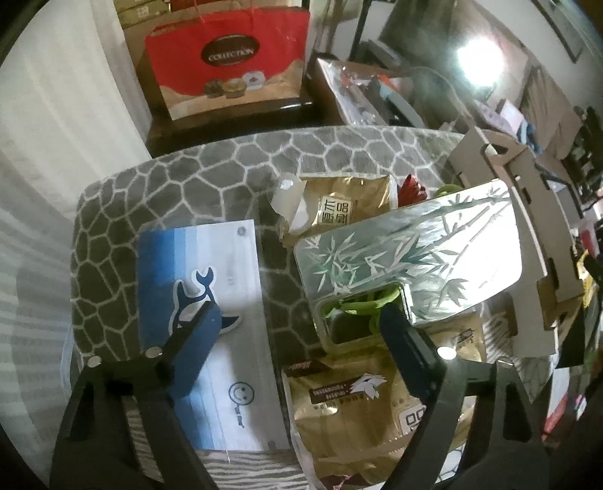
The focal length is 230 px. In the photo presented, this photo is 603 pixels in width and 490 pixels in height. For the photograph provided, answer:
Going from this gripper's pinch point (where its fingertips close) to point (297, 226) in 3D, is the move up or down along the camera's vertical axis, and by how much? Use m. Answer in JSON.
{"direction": "up", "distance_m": 0.046}

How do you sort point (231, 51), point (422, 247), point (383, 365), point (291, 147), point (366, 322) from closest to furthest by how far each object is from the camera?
point (383, 365) < point (422, 247) < point (366, 322) < point (291, 147) < point (231, 51)

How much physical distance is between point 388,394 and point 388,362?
0.017 meters

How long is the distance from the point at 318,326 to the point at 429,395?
86 mm

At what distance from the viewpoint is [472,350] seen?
0.100m

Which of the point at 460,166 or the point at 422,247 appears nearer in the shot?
the point at 422,247

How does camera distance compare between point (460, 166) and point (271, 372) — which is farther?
point (460, 166)

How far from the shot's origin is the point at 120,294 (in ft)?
0.472

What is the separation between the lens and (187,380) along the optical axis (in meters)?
0.067

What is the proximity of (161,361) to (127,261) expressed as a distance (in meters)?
0.135

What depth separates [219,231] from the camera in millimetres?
167

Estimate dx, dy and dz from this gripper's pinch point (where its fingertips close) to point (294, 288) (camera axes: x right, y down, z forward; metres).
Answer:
(-0.003, -0.003, 0.031)

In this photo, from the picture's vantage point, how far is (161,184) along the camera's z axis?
7.05 inches

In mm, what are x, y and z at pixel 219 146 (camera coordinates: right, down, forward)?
(-75, -91, 196)

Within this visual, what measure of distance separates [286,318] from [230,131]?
0.511 meters

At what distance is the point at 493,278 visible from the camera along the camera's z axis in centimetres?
10.8

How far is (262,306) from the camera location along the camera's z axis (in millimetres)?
153

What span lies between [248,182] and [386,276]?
129mm

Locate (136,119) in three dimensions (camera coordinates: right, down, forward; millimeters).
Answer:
(-382, -289, 386)

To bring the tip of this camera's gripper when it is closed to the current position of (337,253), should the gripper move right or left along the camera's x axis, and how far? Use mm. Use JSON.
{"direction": "right", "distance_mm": 22}

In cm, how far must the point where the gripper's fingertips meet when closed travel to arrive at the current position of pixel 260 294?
3.7

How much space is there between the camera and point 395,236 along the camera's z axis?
12.6 cm

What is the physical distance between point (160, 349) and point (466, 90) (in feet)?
2.379

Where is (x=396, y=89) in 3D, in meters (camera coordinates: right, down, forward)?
(0.290, -0.458, 0.541)

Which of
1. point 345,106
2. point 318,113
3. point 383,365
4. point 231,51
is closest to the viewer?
point 383,365

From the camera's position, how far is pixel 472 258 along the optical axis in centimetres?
11.4
